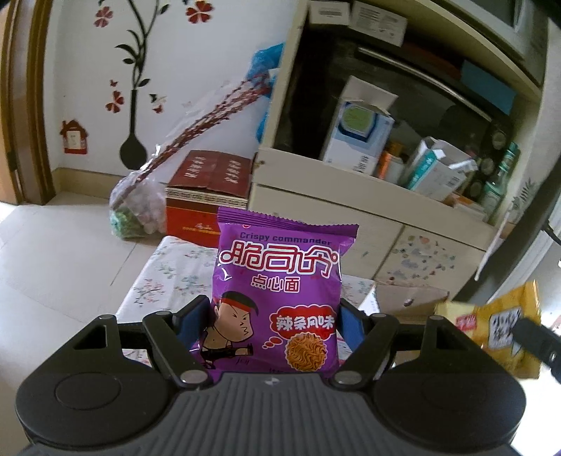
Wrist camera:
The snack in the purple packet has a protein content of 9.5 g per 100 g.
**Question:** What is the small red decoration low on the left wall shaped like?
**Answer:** A little house

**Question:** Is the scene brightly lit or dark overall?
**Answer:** Brightly lit

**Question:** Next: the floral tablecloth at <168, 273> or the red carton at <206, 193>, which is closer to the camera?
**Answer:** floral tablecloth

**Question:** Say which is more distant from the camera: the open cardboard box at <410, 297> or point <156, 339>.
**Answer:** open cardboard box at <410, 297>

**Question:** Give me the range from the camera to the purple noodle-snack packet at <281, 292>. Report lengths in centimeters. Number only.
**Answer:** 12.6

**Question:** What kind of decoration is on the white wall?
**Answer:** It has a dark vase with a branching stem, leaves and red flowers.

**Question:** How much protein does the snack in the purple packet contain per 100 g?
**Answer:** 9.5 g

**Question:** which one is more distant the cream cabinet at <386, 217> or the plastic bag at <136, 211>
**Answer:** plastic bag

